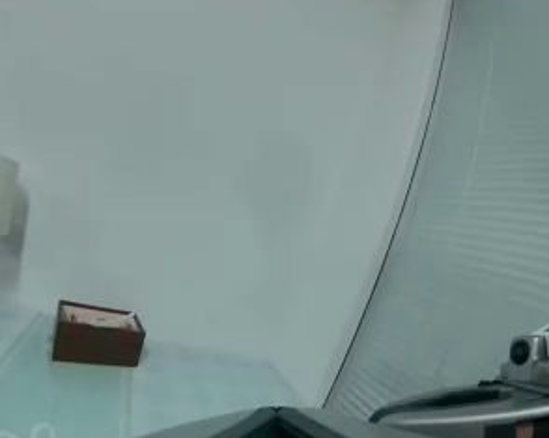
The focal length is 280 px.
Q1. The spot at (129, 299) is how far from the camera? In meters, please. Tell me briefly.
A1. The spot at (129, 299) is at a depth of 0.739 m.

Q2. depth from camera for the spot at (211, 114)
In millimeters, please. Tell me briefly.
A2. The z-distance from the camera to the spot at (211, 114) is 821 mm.

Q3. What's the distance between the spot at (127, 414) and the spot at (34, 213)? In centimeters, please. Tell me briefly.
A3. Measured in 3D, the distance from the spot at (127, 414) to the spot at (34, 213) is 57.5 cm.

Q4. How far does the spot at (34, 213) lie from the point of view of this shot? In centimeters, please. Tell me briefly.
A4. Relative to the camera, the spot at (34, 213) sits at a depth of 63.2 cm.

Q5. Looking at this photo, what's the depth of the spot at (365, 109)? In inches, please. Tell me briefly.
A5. The range from the camera to the spot at (365, 109) is 40.9 in.

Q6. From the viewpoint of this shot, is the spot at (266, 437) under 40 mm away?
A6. No.

